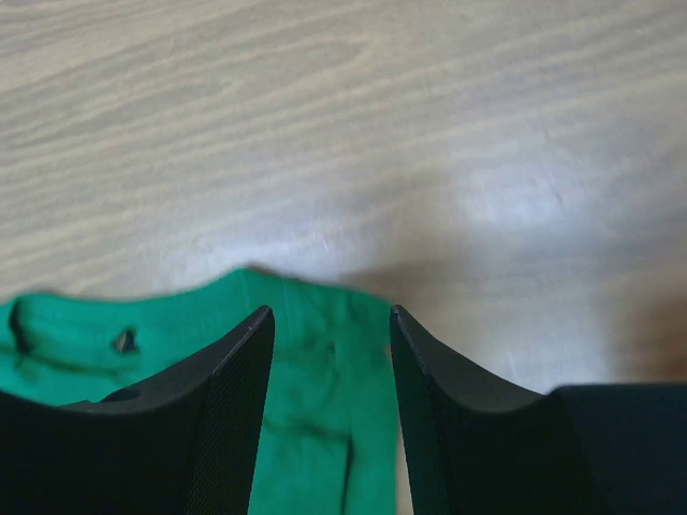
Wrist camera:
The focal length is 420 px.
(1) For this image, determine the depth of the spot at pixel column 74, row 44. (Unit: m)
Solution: 0.216 m.
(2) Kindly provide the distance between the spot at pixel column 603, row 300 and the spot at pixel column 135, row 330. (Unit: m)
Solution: 0.230 m.
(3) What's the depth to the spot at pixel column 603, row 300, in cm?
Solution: 18.1 cm.
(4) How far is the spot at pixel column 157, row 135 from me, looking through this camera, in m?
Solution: 0.213 m.
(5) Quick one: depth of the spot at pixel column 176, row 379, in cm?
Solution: 8.4 cm.
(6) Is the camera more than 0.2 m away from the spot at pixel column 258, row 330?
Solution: No.
